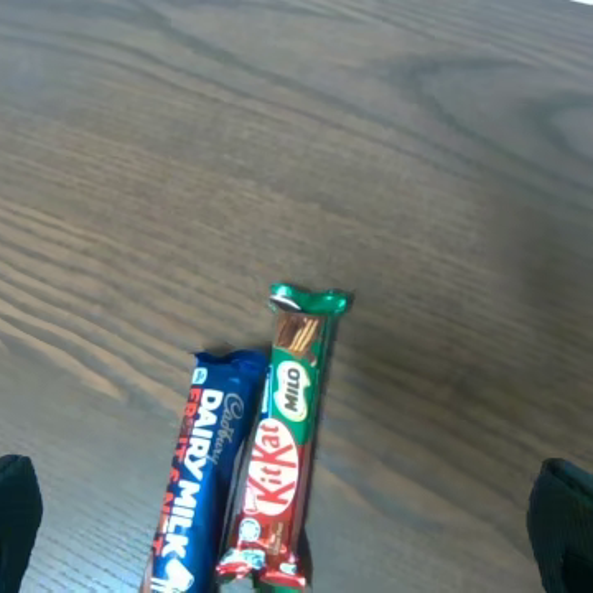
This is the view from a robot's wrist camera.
Prompt: What's the planar correction from the current tool axis to the KitKat bar @ [272, 486]? Spell it out.
Response: Left: zero centimetres, down: eleven centimetres

Prompt: How far is the KitKat bar @ [272, 486] beyond where the jaws currently end, along the gripper axis? Spell it out.
Response: Ten centimetres

